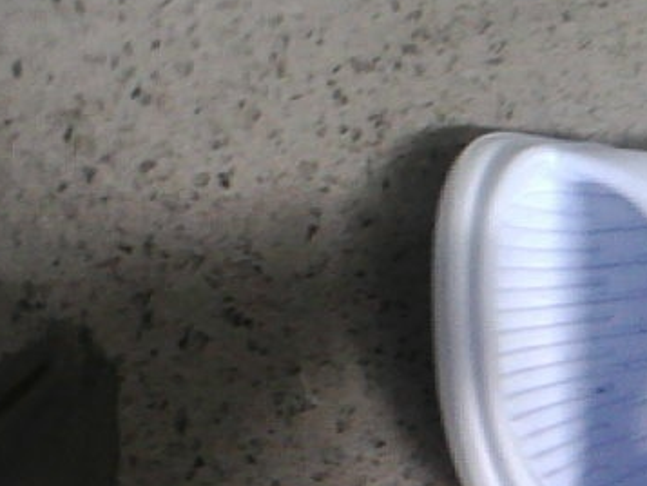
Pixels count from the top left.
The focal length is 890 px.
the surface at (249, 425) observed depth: 16.5cm.
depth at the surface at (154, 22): 16.0cm.
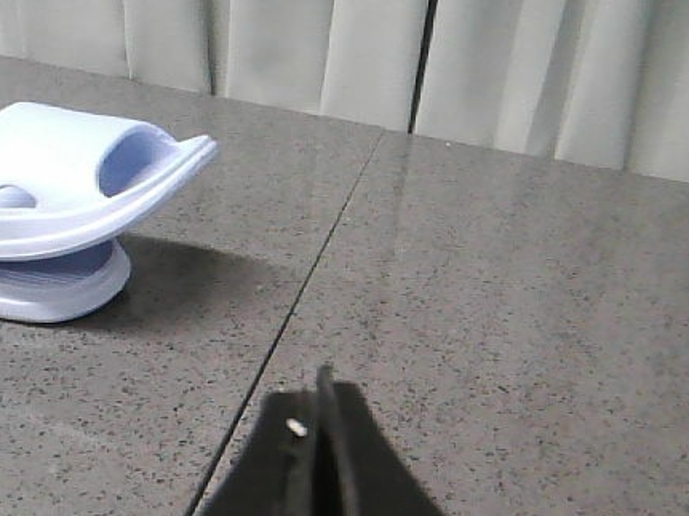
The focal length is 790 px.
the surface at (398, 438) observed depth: 38.1cm.
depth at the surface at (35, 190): 38.3cm.
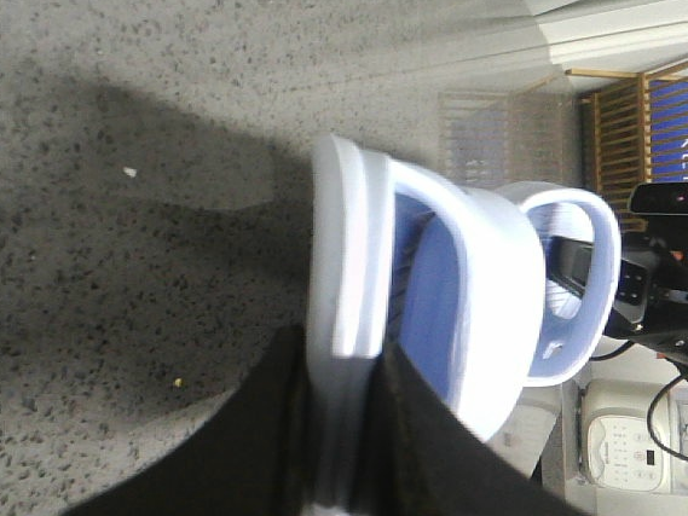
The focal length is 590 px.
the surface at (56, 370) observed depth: 16.5cm.
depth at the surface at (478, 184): 62.2cm.
